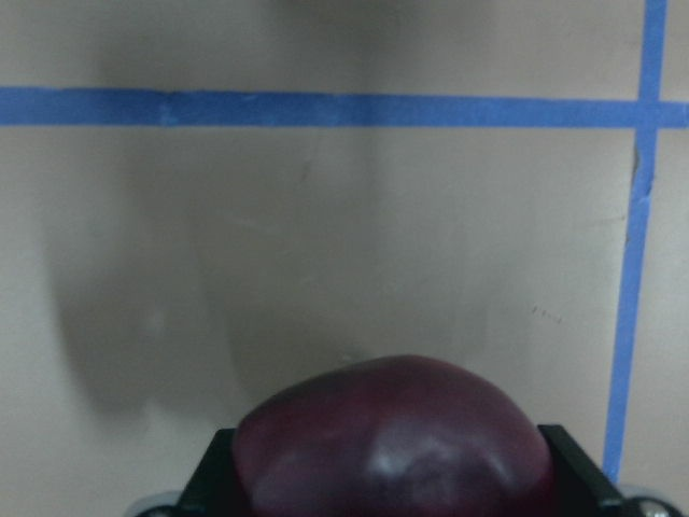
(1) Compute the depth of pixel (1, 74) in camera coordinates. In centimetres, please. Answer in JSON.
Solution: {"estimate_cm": 12.7}
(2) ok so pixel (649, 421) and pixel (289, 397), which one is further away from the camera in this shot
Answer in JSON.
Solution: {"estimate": "pixel (649, 421)"}
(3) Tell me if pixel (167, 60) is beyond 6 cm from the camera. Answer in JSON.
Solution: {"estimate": true}
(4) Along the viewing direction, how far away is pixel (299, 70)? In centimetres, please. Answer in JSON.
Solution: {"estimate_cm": 14.7}
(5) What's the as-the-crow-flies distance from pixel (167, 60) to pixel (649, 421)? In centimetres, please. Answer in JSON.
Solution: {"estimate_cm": 23.6}
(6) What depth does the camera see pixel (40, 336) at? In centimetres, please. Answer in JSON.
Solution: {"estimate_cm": 14.2}
